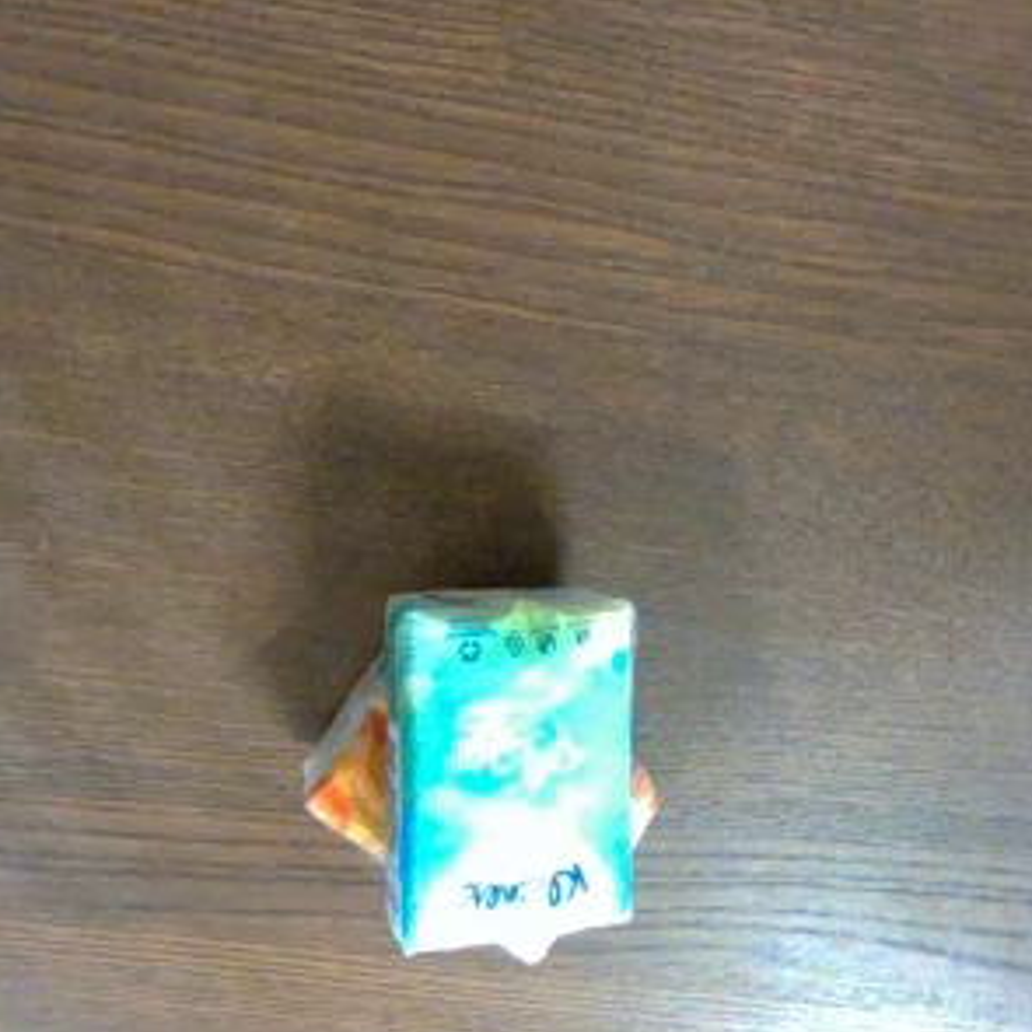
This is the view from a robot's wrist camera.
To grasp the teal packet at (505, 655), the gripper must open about 5.2 centimetres.
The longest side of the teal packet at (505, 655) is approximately 7.8 centimetres.
